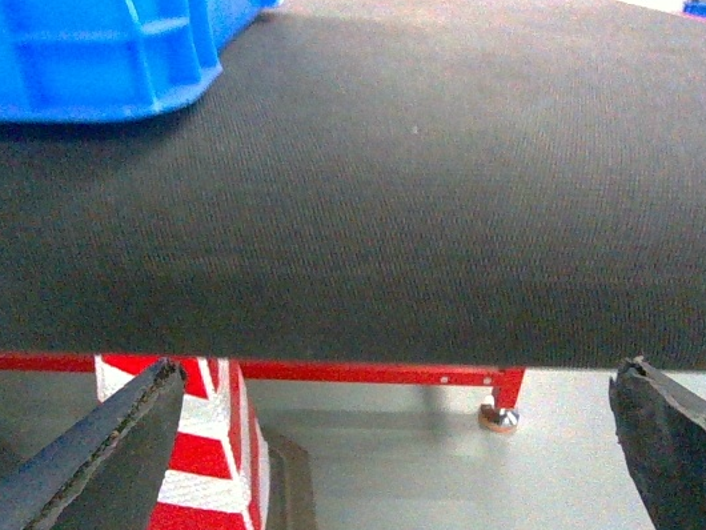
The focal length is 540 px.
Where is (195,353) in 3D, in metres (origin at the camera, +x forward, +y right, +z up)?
(0.185, -0.055, -0.031)

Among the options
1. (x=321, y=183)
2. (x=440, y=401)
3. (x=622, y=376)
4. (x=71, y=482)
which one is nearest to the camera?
(x=71, y=482)

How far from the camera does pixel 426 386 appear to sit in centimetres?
118.8

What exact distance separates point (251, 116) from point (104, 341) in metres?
0.095

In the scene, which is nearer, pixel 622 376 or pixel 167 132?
pixel 622 376

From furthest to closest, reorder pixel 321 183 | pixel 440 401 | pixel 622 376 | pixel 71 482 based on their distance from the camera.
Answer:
pixel 440 401
pixel 321 183
pixel 622 376
pixel 71 482

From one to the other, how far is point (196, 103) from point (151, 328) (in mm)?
85

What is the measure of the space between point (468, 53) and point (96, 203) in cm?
24.8

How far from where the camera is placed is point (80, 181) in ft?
0.591

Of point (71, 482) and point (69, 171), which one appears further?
point (69, 171)

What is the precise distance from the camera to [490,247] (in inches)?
6.94

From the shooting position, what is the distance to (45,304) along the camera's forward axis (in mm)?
177

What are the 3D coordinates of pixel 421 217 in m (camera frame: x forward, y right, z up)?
(0.163, 0.021, 0.014)

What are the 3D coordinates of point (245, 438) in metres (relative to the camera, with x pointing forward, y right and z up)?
(0.759, -0.152, -0.247)

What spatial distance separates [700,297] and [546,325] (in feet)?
0.178

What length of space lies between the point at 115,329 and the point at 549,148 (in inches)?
6.37

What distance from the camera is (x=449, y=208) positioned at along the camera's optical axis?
16.4cm

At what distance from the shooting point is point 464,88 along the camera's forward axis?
259 millimetres

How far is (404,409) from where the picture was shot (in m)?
1.128

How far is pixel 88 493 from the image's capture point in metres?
0.072

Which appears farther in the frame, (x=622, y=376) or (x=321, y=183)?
(x=321, y=183)

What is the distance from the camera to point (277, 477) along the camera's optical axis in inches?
36.28

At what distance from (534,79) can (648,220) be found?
0.438 ft
